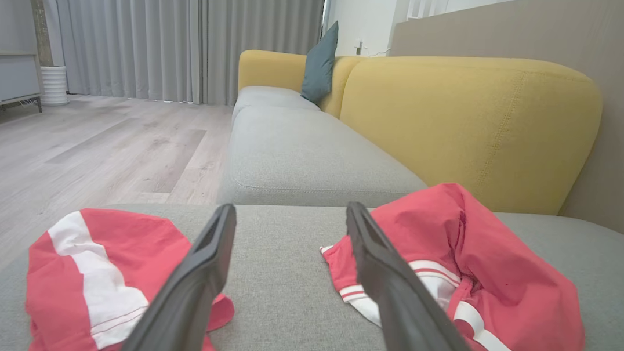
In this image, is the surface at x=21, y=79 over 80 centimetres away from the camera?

Yes

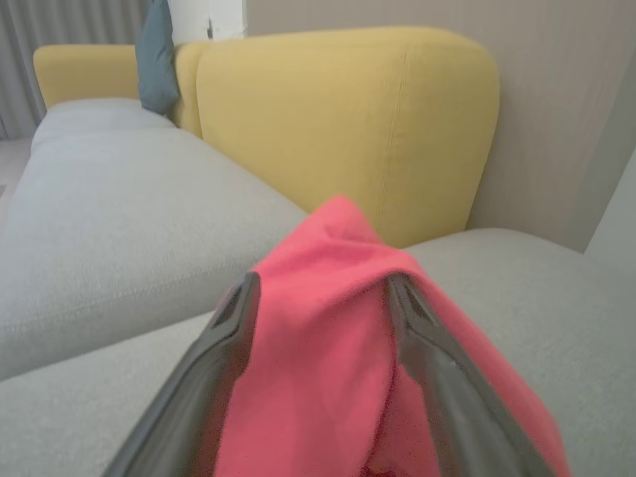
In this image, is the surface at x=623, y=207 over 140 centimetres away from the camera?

No

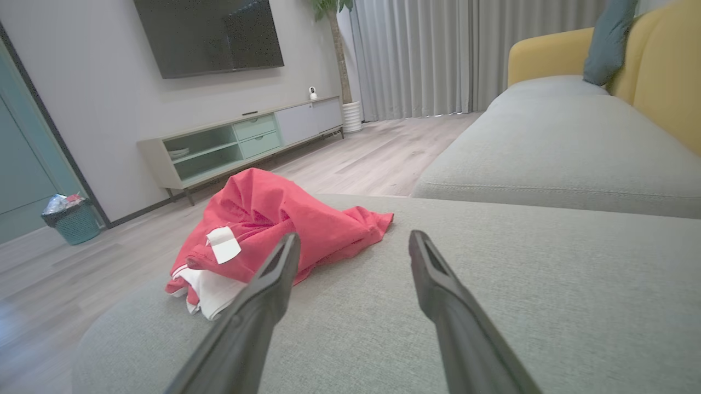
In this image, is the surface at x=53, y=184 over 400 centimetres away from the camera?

No

